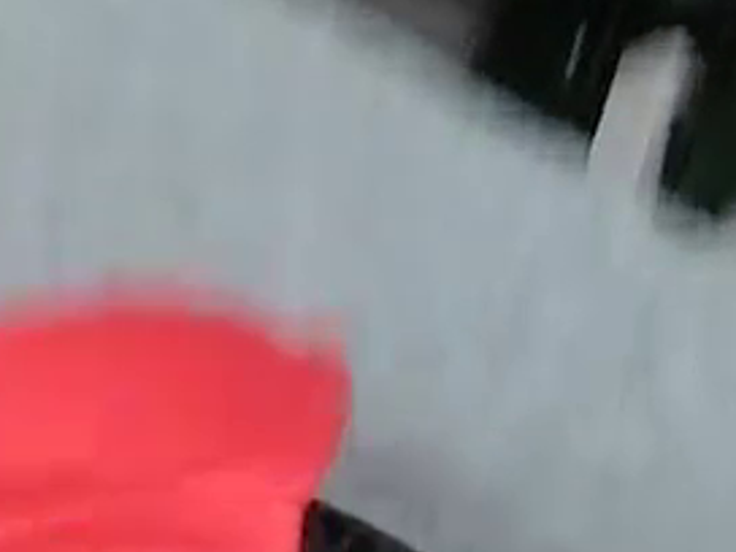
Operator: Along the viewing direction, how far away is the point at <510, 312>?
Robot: 37.9 cm
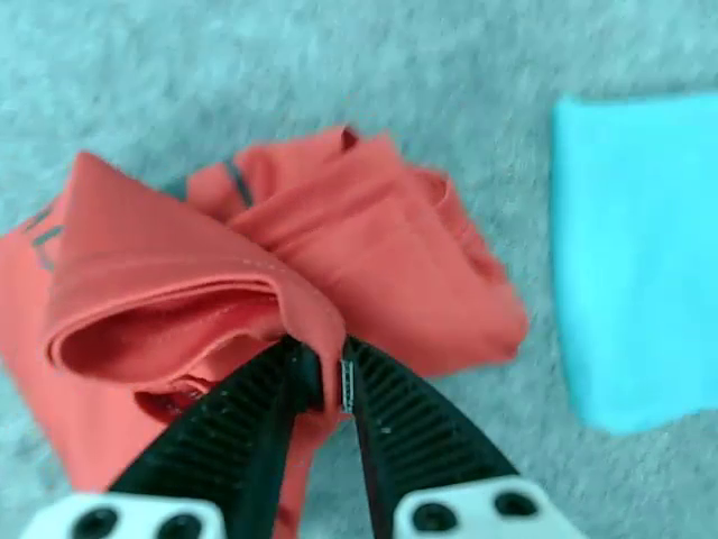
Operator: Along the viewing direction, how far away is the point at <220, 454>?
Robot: 8.8 cm
